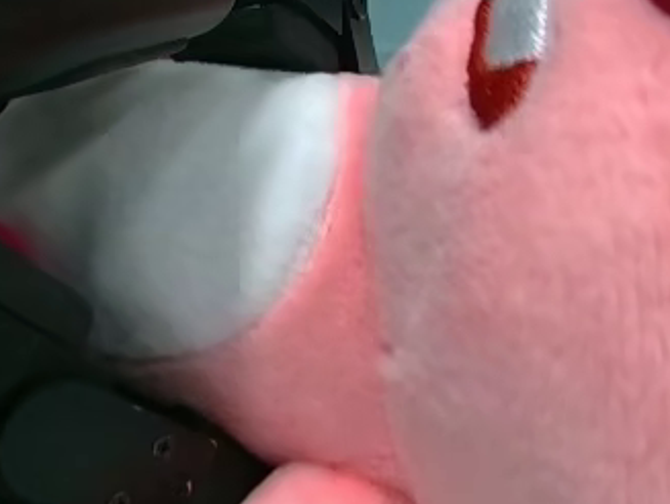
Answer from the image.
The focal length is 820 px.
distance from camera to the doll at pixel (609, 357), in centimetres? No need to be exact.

about 7 centimetres

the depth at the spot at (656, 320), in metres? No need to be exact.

about 0.06 metres

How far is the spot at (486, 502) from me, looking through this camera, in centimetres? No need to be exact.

about 8 centimetres

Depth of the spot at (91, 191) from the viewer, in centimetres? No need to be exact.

about 10 centimetres

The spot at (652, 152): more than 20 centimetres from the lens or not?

no

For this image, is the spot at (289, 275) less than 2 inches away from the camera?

no

